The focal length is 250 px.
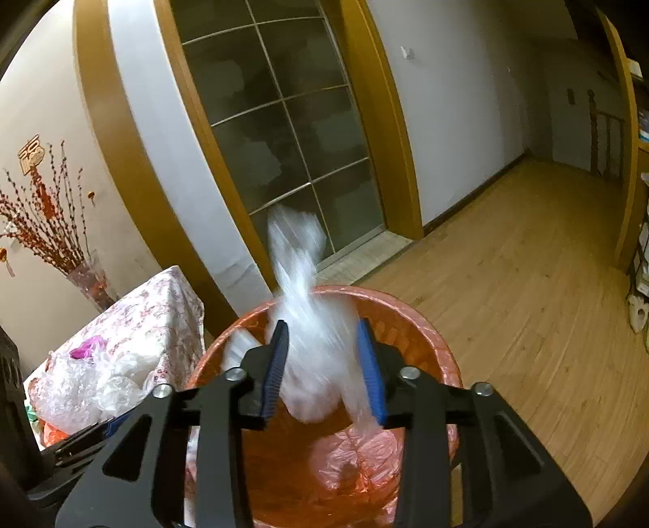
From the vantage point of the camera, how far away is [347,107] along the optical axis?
1307 mm

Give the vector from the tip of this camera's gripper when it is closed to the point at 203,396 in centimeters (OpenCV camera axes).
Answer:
(-3.9, 0.5, -6.5)

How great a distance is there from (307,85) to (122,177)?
1051mm

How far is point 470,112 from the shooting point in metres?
1.477

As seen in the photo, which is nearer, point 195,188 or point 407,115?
point 195,188

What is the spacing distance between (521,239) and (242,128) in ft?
5.891

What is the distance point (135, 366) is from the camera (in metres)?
0.230

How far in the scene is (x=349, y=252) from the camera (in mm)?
1722

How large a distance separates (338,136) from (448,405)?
1519mm

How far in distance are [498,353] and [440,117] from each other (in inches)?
57.09

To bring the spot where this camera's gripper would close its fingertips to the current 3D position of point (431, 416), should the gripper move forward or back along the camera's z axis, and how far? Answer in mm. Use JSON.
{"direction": "back", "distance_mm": 73}

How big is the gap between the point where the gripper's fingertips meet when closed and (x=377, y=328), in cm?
18.2

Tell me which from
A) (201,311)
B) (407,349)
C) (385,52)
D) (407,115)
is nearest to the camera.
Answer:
(407,349)

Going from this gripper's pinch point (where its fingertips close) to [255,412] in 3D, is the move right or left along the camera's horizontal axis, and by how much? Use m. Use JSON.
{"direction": "left", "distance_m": 0.020}

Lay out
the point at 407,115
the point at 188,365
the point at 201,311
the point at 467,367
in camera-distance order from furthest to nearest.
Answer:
the point at 407,115
the point at 467,367
the point at 201,311
the point at 188,365

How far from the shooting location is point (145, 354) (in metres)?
0.288

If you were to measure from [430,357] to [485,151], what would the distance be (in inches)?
91.83

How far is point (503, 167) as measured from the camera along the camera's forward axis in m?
2.021

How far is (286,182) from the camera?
4.305ft

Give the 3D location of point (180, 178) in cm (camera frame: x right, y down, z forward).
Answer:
(-53.3, -31.9, 78.4)

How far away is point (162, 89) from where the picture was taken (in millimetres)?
605

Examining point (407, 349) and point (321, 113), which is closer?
point (407, 349)

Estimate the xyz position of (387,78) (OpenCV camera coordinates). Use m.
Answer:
(0.339, -0.977, 1.026)

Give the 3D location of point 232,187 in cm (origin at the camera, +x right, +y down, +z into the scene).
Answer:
(-35.3, -29.5, 89.3)

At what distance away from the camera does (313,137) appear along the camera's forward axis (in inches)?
50.60

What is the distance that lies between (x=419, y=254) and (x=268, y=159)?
1049 mm

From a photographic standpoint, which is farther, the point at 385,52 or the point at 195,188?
the point at 385,52
